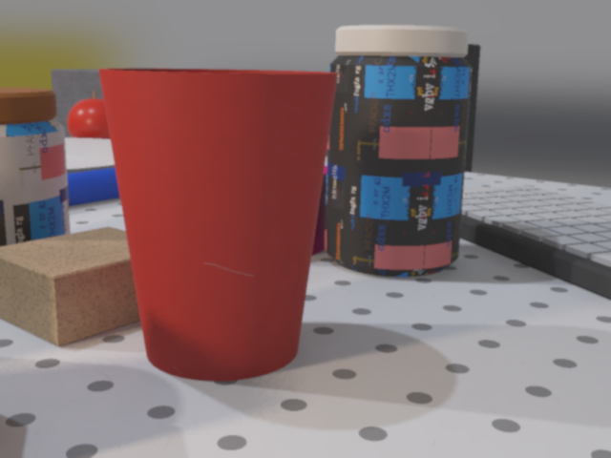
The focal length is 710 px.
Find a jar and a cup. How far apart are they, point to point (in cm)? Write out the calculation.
Jar: pixel (397, 149), depth ≈ 36.8 cm
Cup: pixel (220, 210), depth ≈ 23.7 cm
Difference across the image ≈ 8.3 cm
Depth difference = 36.8 - 23.7 = 13.1 cm
Straight-line distance = √(difference across the image² + depth difference²) = √(8.3² + 13.1²) = 15.5 cm
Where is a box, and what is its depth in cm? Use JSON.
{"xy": [69, 285], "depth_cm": 28.6}
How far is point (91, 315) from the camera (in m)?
0.296
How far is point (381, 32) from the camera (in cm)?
36.1
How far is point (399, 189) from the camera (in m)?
0.373
